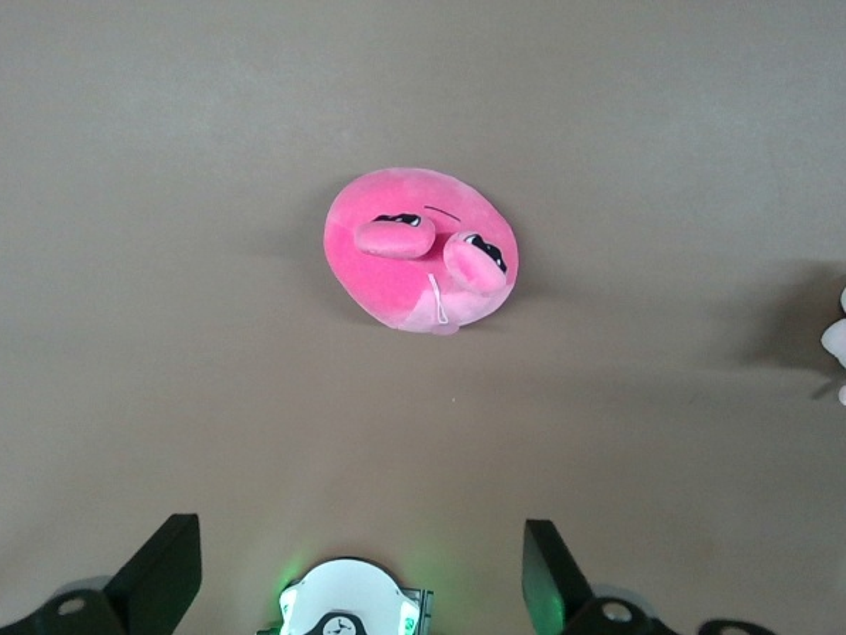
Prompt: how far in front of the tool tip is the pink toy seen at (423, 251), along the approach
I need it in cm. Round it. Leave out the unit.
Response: 26

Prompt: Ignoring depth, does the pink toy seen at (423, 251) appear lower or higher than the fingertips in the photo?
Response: higher

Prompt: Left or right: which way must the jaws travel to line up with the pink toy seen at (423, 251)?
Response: right

